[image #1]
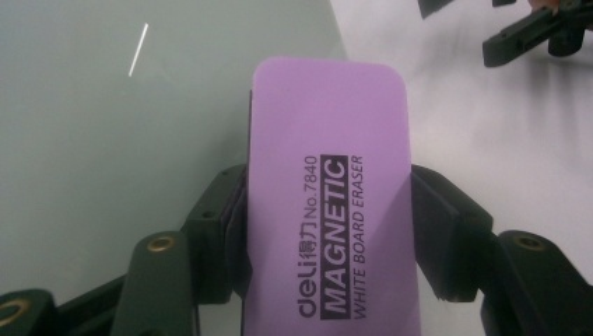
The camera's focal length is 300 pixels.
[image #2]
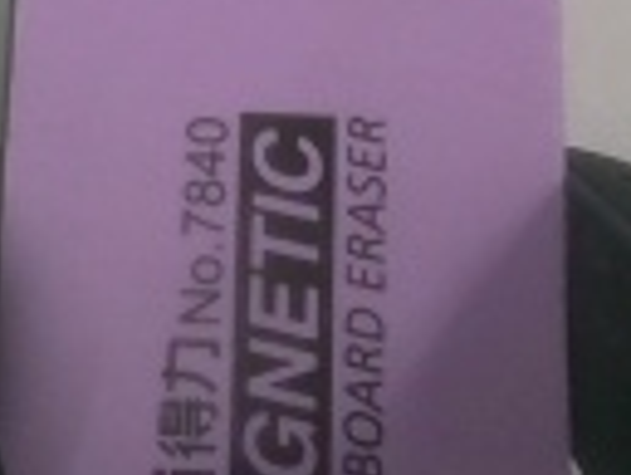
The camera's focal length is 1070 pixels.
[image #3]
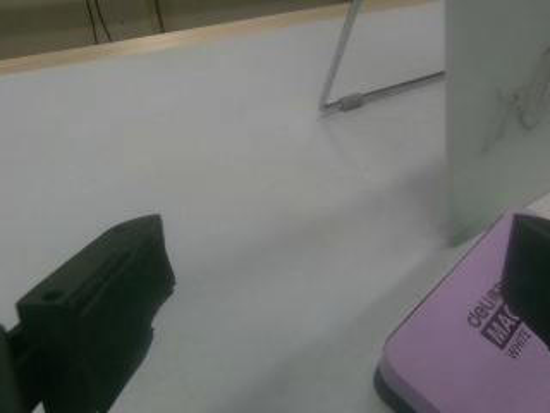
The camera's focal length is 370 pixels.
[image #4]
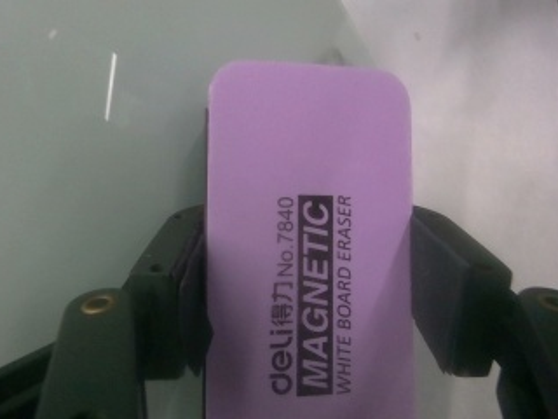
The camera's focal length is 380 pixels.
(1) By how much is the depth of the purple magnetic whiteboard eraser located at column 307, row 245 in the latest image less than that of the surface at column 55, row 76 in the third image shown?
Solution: 9.7 inches
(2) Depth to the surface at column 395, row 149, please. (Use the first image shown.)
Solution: 3.4 inches
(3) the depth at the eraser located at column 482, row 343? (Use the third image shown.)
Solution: 5.0 inches
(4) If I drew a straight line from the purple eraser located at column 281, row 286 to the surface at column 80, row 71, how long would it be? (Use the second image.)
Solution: 0.9 inches
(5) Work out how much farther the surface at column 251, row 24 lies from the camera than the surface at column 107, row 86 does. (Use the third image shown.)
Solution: 4.0 inches
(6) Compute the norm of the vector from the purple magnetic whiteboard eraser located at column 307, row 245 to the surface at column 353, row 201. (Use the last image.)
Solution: 0.6 inches
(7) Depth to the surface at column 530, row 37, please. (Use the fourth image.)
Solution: 8.5 inches
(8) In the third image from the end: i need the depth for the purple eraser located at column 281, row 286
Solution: 3.2 inches
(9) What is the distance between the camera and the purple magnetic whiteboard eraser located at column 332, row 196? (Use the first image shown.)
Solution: 3.2 inches
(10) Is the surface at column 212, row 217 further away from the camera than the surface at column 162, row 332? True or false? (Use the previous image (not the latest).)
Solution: True
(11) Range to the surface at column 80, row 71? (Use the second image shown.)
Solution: 3.2 inches
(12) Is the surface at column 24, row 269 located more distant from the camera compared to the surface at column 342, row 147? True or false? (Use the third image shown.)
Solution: False
